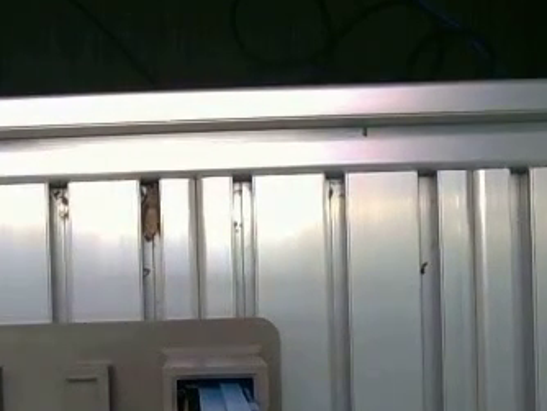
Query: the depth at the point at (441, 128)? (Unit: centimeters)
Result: It's 29.5 centimeters away.
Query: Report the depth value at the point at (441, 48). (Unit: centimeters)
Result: I'd say 116.3 centimeters.
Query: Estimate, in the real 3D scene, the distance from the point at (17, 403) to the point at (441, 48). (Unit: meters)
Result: About 1.044 meters, straight-line.
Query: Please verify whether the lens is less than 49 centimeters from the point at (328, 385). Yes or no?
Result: Yes.
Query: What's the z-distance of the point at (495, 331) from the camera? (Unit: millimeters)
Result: Roughly 289 millimeters from the viewpoint.
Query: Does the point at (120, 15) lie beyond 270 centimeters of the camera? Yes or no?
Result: No.
